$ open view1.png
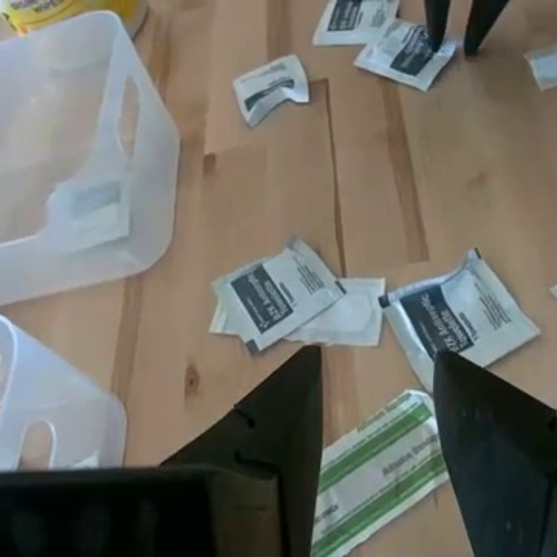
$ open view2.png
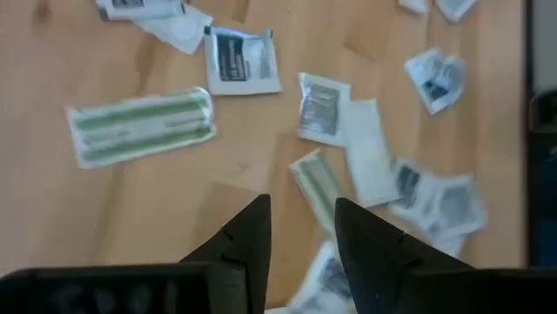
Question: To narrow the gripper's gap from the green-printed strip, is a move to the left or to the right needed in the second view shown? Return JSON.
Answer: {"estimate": "left"}

